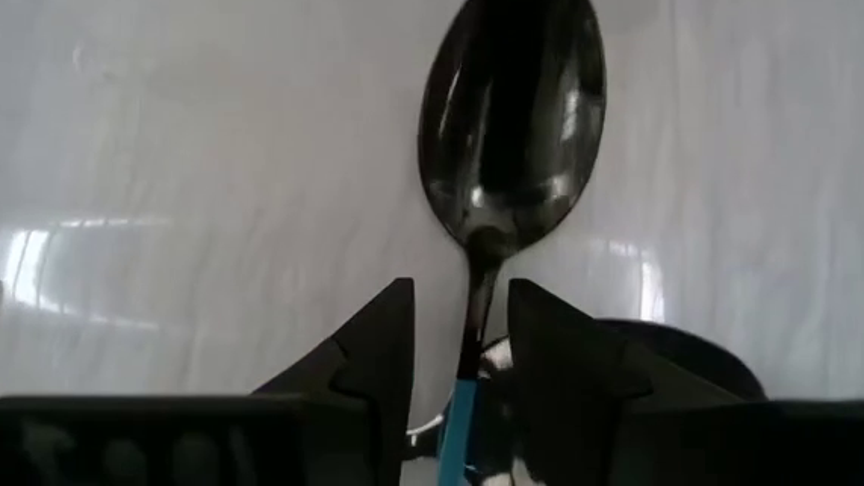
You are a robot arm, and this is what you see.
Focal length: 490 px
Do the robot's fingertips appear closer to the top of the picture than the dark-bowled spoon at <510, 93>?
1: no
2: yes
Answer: 1
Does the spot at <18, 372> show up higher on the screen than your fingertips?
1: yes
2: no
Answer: 2
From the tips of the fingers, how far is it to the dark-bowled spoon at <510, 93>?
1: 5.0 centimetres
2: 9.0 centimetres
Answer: 1
